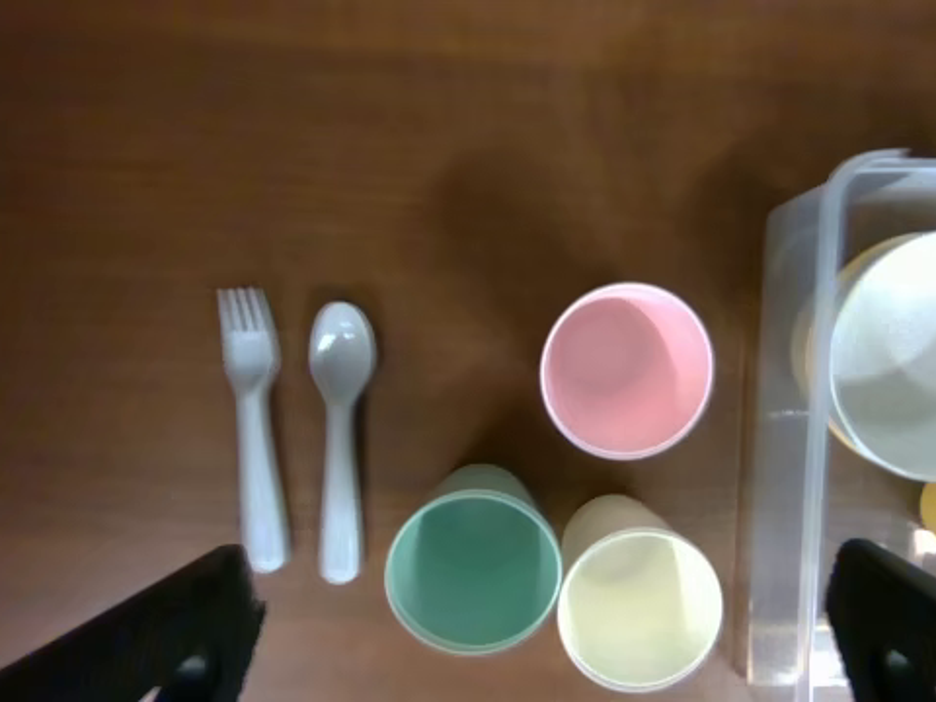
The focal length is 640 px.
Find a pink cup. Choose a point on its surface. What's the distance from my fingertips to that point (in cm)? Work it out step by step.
Where the fingertips would meet: pixel (544, 577), depth: about 9.5 cm
Pink cup: pixel (628, 350), depth: about 32.0 cm
Forward = object depth - fingertip depth = 32.0 - 9.5 = 22.5 cm
Right of the fingertips: about 4.0 cm
Down from the fingertips: about -3.5 cm
Straight-line distance = sqrt(forward^2 + right^2 + down^2) = sqrt(22.5^2 + 4.0^2 + (-3.5)^2) = 23.1 cm
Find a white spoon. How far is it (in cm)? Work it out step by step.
Position in the image: (342, 338)
Edge pixels: (343, 303), (343, 582)
Span in pixels = 582 - 303 = 279 px
Real span: about 15.9 cm
Distance from the camera = focal length * real span / span in pixels = 640 * 15.9 / 279 = 36.5 cm
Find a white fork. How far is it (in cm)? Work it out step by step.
Position in the image: (250, 344)
Edge pixels: (245, 290), (269, 572)
Span in pixels = sqrt((269 - 245)^2 + (572 - 290)^2) = 283 px
Real span: about 16.0 cm
Distance from the camera = focal length * real span / span in pixels = 640 * 16.0 / 283 = 36.2 cm
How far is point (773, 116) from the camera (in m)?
0.353
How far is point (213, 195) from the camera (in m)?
0.342
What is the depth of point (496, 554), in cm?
35.1
